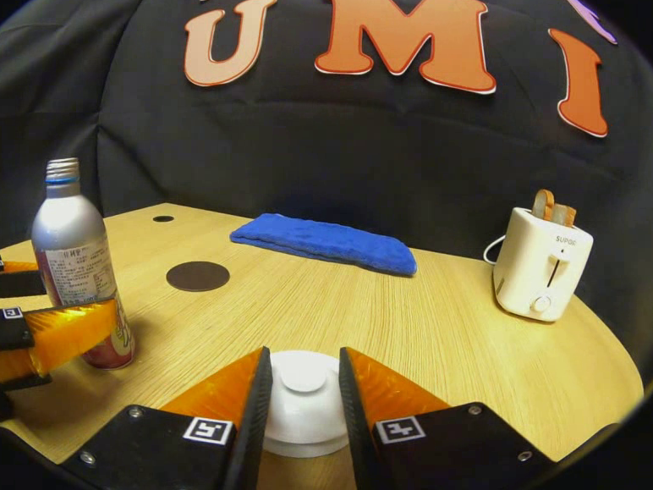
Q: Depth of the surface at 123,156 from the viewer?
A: Approximately 677 mm.
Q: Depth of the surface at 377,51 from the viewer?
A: Approximately 396 mm.
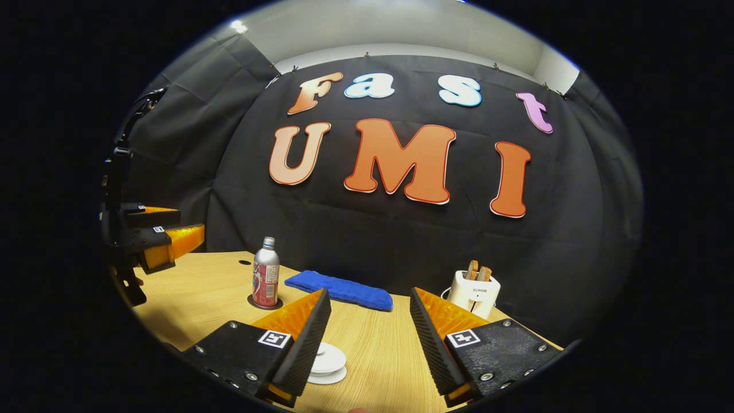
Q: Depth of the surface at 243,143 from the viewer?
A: Approximately 785 mm.
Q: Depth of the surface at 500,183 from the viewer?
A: Approximately 492 mm.
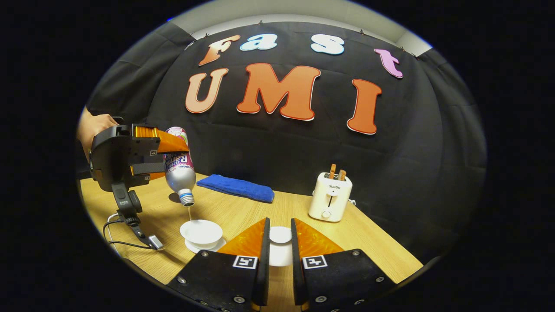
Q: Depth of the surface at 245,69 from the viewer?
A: Approximately 562 mm.
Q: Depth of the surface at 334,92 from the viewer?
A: Approximately 513 mm.
